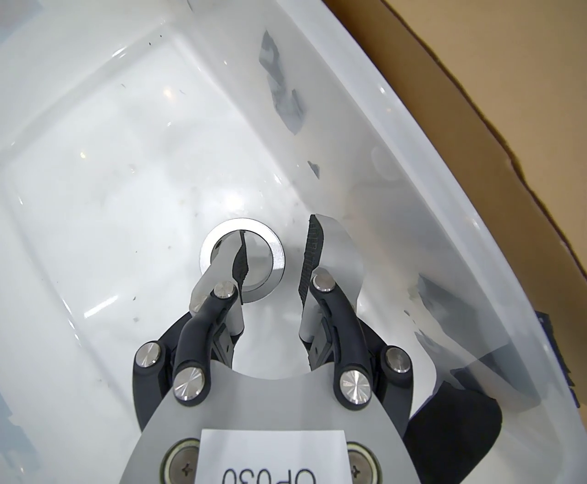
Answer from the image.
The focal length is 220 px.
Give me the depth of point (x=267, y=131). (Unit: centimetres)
It's 13.1 cm away.

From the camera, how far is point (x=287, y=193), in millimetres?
The depth is 137 mm.

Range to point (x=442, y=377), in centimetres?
Maybe 10.8 cm.

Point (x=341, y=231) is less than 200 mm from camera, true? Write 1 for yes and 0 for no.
1

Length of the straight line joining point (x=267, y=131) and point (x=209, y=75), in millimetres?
Roughly 56 mm.

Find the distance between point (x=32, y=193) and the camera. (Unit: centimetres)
I'd say 14.3 cm.

